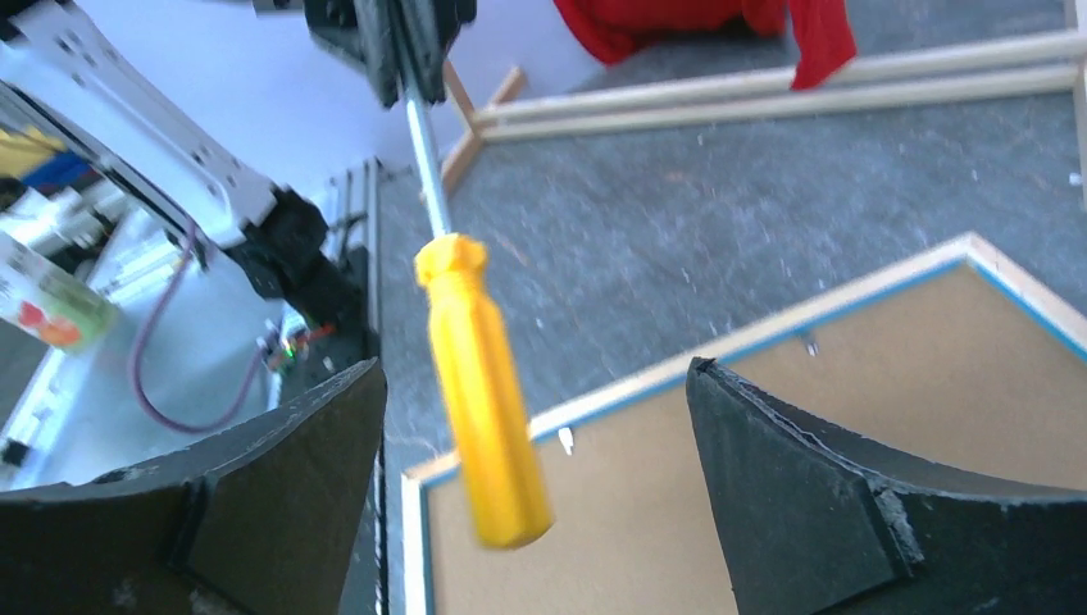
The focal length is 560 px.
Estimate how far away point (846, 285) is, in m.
0.396
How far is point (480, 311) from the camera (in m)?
0.121
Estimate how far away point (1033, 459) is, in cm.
28.2
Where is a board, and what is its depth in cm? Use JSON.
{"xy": [933, 342], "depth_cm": 33.7}
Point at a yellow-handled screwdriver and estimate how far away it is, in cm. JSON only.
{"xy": [469, 345], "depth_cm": 11.8}
